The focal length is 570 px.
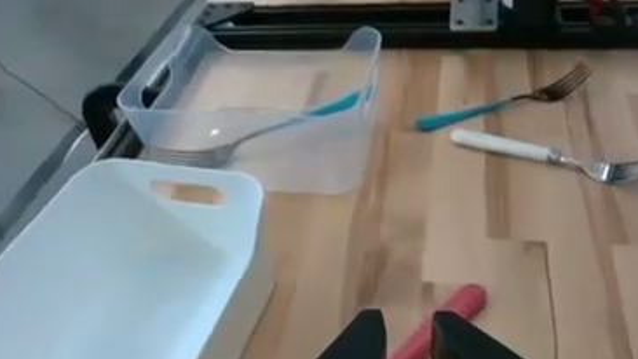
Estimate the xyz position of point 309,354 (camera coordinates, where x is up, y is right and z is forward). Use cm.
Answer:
(-11.2, -0.6, 35.2)

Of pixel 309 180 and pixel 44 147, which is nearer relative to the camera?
pixel 309 180

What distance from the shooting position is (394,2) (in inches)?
27.55

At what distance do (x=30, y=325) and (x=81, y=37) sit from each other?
268.9 centimetres

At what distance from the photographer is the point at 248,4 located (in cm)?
70.7

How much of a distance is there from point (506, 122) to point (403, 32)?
6.87 inches

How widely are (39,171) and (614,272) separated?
201.3 centimetres

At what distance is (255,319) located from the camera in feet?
1.209

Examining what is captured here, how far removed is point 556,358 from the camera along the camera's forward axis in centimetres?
32.4

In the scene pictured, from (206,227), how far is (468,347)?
332 mm

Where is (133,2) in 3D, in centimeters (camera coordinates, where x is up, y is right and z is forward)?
(87.4, -91.8, 297.3)

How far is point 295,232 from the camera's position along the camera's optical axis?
0.437 m

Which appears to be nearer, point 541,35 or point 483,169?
point 483,169

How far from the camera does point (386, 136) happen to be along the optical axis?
0.513 metres

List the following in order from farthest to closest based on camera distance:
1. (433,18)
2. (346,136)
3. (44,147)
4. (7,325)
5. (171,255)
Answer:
(44,147) > (433,18) > (346,136) > (171,255) > (7,325)

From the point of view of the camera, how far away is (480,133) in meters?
0.488

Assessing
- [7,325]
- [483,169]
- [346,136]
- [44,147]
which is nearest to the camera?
[7,325]

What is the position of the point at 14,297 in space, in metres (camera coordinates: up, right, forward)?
(-0.068, -0.174, 0.330)

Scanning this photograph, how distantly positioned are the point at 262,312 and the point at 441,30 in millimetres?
378

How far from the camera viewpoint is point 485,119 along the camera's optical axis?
20.25 inches

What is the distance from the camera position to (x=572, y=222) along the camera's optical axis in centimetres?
40.5

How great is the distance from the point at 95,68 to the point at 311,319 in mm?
2405

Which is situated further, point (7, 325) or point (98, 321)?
point (98, 321)
